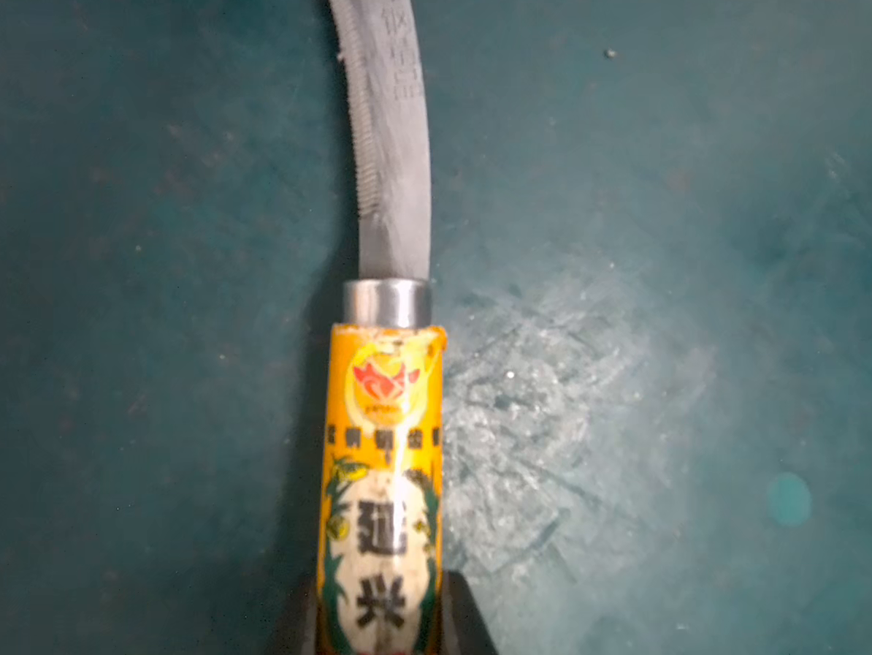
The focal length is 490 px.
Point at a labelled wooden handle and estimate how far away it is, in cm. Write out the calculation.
Location: (383, 452)
Edges: (320, 530), (441, 532)
Size in the image = sqrt((441 - 320)**2 + (532 - 530)**2) = 121 px
Real size ~ 1.9 cm
Distance = focal length * real size / size in the image = 490 * 1.9 / 121 = 7.7 cm
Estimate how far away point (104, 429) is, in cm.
9.3
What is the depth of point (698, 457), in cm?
10.9
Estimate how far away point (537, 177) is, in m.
0.104
